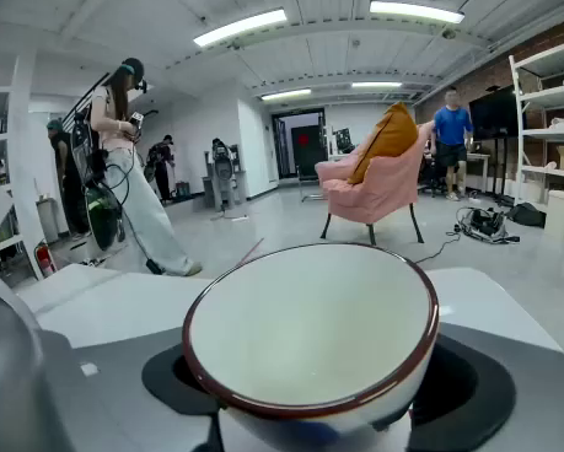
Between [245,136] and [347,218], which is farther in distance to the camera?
[245,136]

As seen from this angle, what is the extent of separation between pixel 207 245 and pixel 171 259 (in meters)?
0.609

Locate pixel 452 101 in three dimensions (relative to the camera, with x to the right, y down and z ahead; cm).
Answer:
(215.8, -169.6, 152.7)

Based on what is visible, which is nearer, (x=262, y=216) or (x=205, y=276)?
(x=205, y=276)

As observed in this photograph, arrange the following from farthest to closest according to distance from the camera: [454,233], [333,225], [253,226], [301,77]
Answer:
1. [301,77]
2. [253,226]
3. [333,225]
4. [454,233]

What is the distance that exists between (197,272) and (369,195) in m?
1.188

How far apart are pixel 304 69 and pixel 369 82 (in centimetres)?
151.0

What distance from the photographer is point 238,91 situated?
376.6 cm

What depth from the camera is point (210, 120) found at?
394.7cm

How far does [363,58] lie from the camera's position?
280.8 centimetres

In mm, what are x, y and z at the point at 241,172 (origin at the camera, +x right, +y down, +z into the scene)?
(-933, -1198, 4158)

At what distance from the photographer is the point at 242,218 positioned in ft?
8.489

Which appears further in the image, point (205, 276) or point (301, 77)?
point (301, 77)

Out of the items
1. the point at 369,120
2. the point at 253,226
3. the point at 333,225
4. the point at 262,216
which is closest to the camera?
the point at 333,225

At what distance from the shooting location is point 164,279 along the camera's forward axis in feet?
0.941

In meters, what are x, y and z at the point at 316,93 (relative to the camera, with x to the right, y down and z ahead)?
(0.797, -3.551, 4.305)

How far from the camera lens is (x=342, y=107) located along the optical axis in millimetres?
4480

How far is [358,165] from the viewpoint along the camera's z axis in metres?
0.938

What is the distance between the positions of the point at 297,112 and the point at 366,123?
80.42 inches

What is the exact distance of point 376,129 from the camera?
84.2 cm

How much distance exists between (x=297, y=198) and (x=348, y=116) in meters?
3.129

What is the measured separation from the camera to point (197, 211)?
3810mm

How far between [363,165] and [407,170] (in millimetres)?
279
